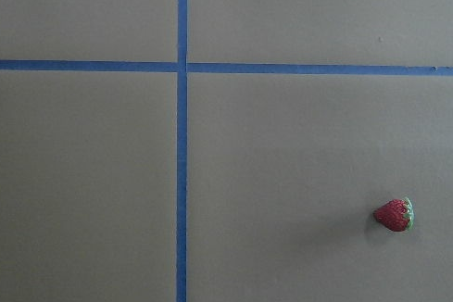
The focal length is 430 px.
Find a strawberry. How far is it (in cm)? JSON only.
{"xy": [396, 215], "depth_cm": 41.5}
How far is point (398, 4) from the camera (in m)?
0.457
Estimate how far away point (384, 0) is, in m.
0.456
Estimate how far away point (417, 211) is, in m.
0.446
